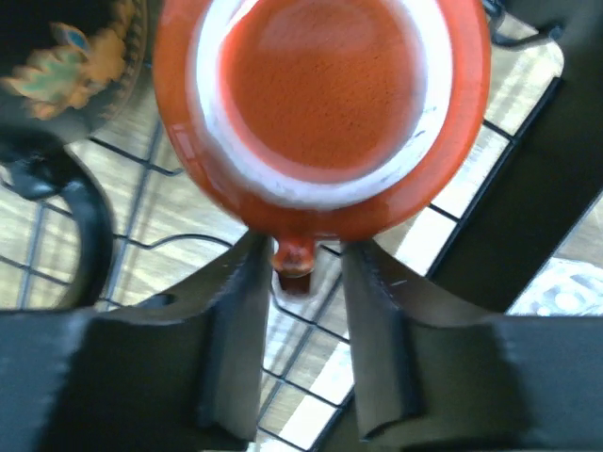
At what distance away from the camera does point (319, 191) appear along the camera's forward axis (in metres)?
0.106

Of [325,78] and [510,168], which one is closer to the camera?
[325,78]

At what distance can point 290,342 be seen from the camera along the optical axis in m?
0.172

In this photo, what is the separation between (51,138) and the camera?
0.101m

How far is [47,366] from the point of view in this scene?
0.033 m

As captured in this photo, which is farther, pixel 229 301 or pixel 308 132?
pixel 308 132

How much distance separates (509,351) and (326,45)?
0.088 m

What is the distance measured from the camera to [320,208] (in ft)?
0.352

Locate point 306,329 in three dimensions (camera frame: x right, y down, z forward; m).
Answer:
(0.000, 0.040, 0.170)

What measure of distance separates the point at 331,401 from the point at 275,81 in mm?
146

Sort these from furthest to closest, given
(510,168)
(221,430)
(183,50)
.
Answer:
1. (510,168)
2. (183,50)
3. (221,430)

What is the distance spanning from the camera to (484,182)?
0.145 m

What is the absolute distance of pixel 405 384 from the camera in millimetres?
62

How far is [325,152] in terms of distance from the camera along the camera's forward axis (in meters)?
0.102

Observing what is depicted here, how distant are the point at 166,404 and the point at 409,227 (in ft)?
0.413

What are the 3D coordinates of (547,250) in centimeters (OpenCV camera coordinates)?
(6.7, 0.2, 10.2)

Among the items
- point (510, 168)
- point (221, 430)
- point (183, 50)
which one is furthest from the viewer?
point (510, 168)

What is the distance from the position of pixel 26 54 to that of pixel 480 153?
14.7 centimetres

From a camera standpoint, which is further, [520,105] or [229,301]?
[520,105]

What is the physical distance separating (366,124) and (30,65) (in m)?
0.082

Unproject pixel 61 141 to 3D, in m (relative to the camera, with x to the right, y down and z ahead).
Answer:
(-0.071, -0.030, 0.105)

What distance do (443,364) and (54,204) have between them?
0.176 metres

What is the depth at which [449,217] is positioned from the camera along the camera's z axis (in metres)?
0.153
